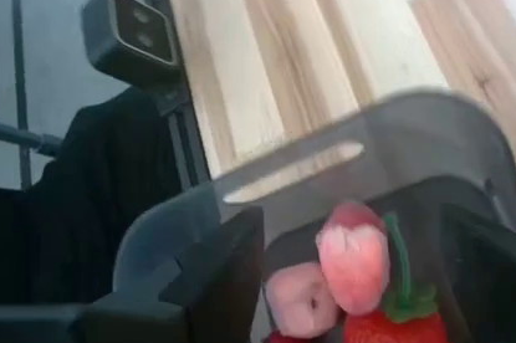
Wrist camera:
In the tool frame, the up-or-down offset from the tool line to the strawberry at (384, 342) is 6 cm down.
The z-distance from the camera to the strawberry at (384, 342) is 14 cm.
